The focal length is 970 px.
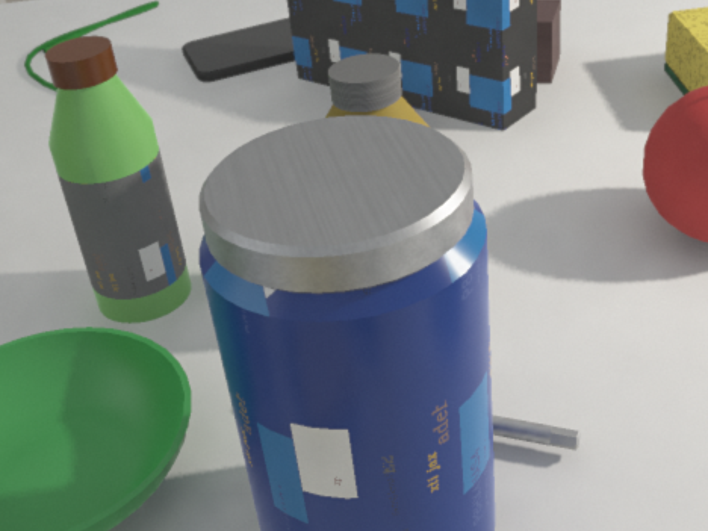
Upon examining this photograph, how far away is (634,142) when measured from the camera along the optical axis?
22.67 inches

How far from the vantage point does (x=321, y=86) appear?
0.691m

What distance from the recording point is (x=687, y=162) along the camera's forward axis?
1.470ft

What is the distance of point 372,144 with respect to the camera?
0.940ft

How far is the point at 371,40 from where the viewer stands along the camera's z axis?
640 millimetres

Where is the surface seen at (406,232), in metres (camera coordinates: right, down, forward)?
(0.013, -0.008, 0.247)

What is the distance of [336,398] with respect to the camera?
0.873 feet

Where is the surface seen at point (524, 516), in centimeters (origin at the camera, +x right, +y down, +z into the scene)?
(6.1, 9.1, 35.7)

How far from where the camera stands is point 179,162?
61.8 cm

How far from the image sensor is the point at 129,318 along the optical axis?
477 mm

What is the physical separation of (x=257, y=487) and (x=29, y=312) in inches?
9.20

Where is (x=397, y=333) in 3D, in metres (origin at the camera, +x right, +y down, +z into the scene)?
(0.011, 0.018, 0.257)

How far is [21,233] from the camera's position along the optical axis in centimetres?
56.4
